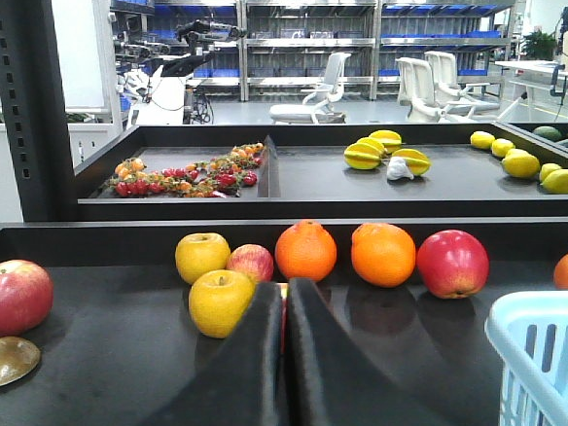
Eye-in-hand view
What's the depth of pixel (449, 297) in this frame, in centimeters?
66.4
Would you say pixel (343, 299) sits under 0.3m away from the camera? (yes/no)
no
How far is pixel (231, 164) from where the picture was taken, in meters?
1.202
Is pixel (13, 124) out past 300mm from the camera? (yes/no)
yes
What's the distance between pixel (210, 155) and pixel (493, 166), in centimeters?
77.8
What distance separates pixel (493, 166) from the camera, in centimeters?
128.3
